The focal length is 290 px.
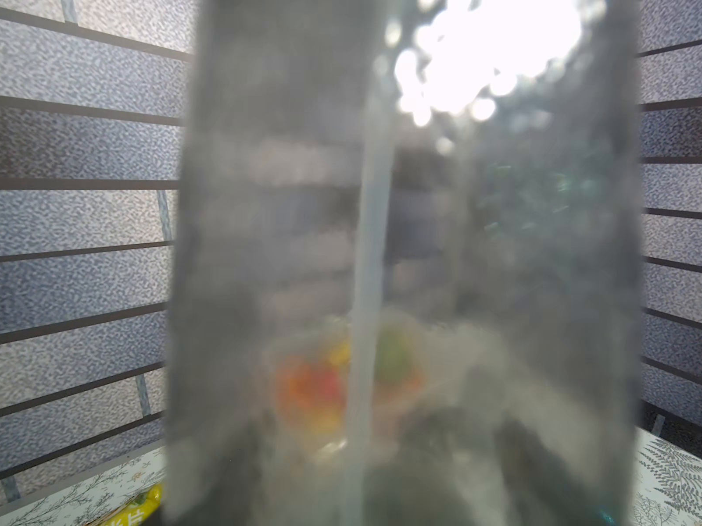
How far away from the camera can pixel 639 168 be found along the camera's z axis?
50.4cm

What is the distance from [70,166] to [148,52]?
176 millimetres

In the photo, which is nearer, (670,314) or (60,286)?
(60,286)

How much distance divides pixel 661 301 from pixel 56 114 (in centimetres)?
97.6

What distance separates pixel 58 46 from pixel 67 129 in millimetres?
88

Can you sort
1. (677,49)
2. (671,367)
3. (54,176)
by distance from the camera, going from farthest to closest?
(671,367)
(677,49)
(54,176)

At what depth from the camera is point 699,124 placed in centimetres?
43.2

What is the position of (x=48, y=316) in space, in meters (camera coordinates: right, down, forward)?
(-0.400, 0.067, 0.435)

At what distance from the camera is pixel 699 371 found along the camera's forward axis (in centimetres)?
47.0

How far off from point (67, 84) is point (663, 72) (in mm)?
895

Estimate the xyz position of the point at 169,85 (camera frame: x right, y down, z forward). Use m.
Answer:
(-0.258, -0.241, 0.452)

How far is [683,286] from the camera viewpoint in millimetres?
473

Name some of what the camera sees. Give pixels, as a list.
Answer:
- dip tube [366, 272]

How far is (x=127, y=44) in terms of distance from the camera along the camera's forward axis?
41.9 centimetres

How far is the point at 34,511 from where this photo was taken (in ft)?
1.38

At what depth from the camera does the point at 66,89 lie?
1.305 feet

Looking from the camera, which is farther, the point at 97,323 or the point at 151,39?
the point at 97,323

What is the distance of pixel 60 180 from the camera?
0.41m
